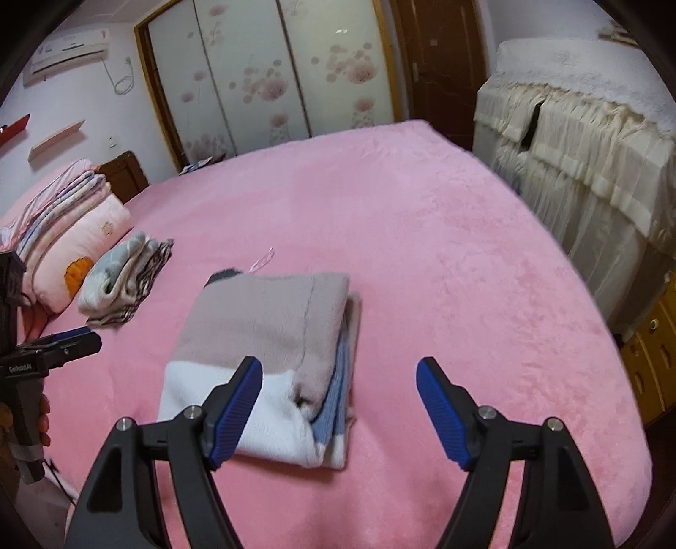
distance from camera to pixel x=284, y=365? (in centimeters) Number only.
25.1

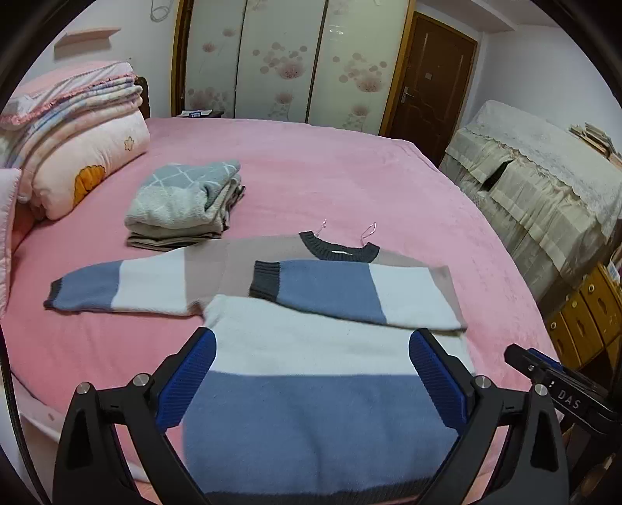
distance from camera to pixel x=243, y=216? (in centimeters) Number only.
55.3

